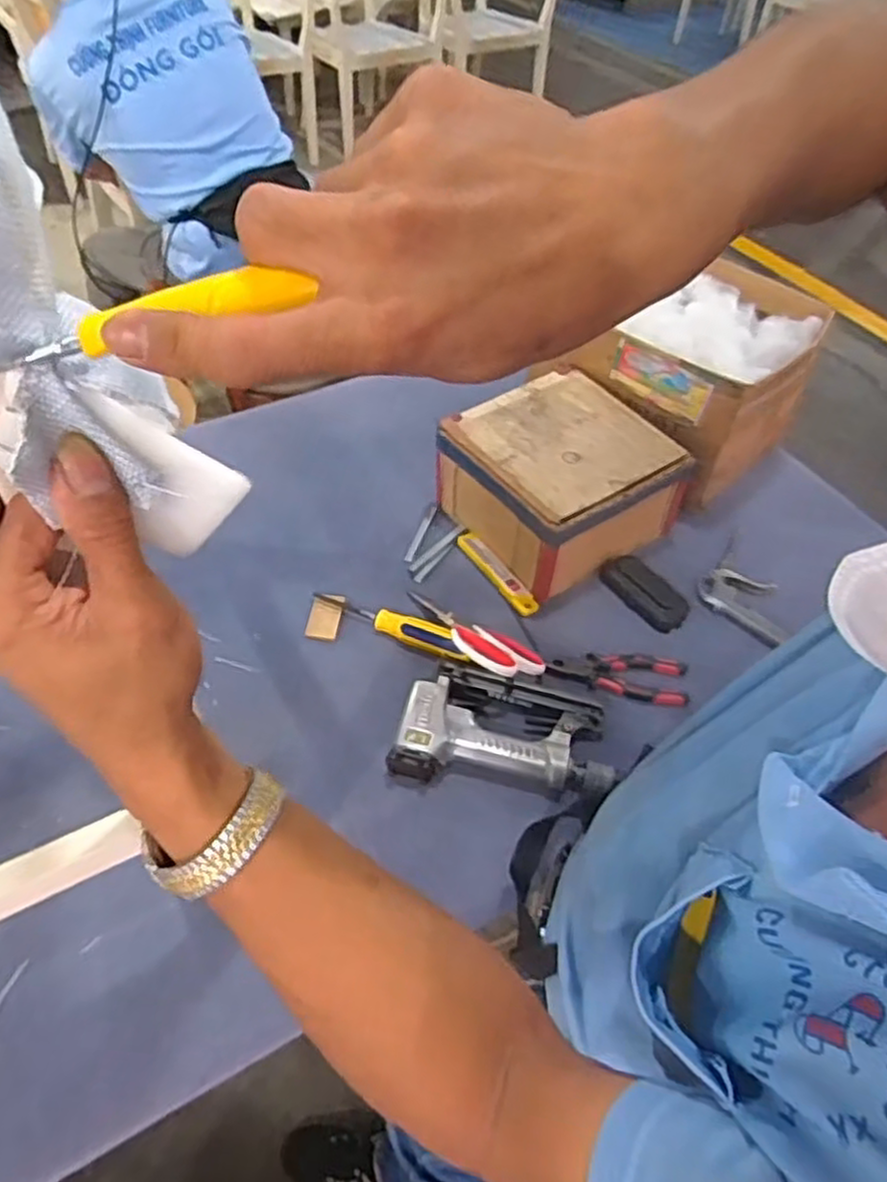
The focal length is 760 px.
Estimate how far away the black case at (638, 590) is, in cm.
89.2
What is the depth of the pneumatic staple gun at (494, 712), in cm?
75.6
